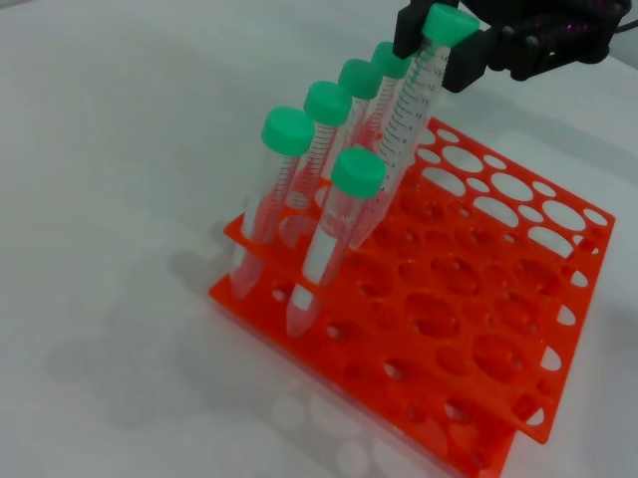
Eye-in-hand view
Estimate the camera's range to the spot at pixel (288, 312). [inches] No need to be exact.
12
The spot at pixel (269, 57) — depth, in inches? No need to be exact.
21
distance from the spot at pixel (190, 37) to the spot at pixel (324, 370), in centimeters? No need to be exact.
33
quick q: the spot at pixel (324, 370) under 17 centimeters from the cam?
No.
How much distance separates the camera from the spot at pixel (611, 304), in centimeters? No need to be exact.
42
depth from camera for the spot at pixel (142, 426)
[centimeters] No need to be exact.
25
